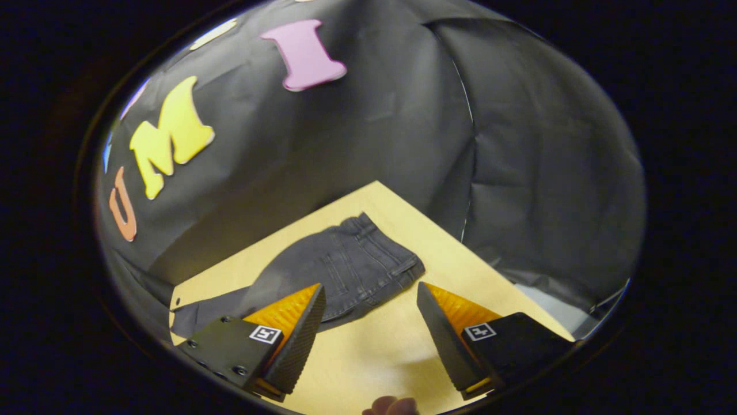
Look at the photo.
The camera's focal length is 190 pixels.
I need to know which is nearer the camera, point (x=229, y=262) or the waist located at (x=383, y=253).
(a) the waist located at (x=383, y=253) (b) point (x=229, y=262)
a
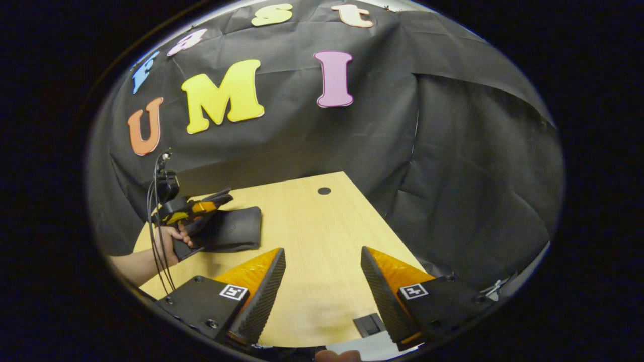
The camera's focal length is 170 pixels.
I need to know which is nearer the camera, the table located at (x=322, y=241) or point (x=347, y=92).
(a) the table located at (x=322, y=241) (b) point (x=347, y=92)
a
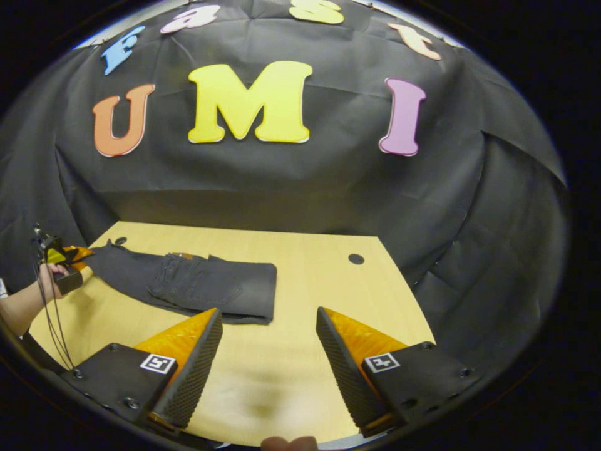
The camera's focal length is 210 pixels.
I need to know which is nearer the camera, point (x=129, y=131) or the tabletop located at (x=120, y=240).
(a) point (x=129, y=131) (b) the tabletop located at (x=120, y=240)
a
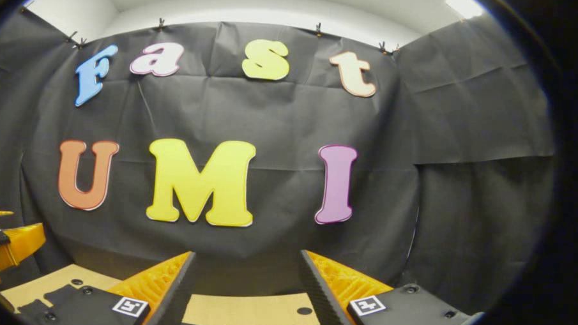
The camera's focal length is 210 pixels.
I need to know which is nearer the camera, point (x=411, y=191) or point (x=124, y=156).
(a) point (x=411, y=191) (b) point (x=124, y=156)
b
